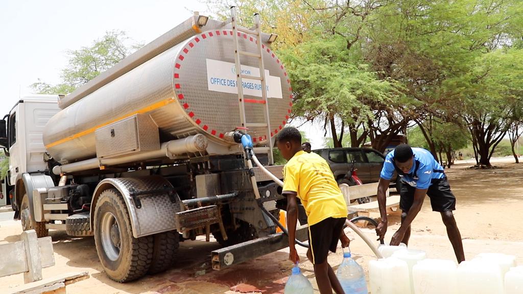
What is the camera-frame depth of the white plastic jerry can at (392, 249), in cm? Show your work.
Opposite edges: (378, 250), (407, 248)
Physical span across the line of sight ≈ 24.6 cm
Span in the image = √((407 - 378)² + (250 - 248)²) = 29 px
Focal length ≈ 390 px
Depth = focal length × physical span / span in the image = 390 × 24.6 / 29 = 330.8 cm
